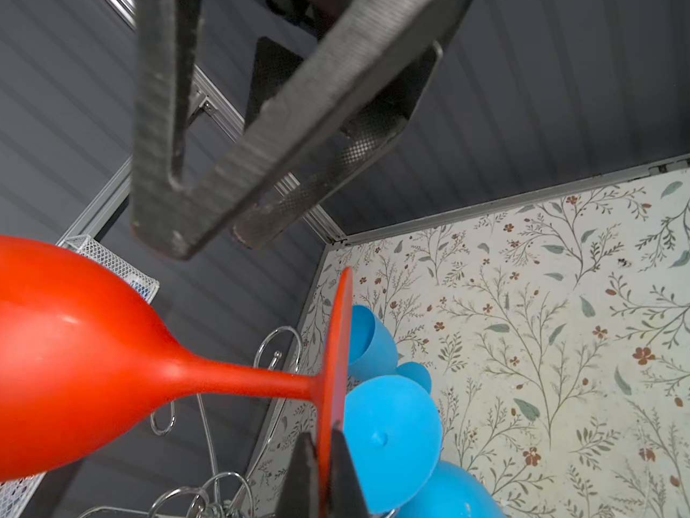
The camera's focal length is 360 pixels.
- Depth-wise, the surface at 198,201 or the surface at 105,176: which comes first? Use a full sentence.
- Of the two, the surface at 198,201 and the surface at 105,176, the one nearest the camera is the surface at 198,201.
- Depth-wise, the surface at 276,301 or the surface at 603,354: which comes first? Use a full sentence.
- Of the two, the surface at 276,301 and the surface at 603,354, the one nearest the camera is the surface at 603,354.
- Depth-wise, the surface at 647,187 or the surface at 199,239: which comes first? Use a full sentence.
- Of the two, the surface at 647,187 and the surface at 199,239, the one nearest the camera is the surface at 199,239.
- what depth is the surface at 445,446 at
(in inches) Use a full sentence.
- The camera sees the surface at 445,446 at a depth of 19.7 inches.
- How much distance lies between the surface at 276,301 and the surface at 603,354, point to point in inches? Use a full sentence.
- The estimated distance from the surface at 603,354 to the surface at 276,301 is 23.0 inches.
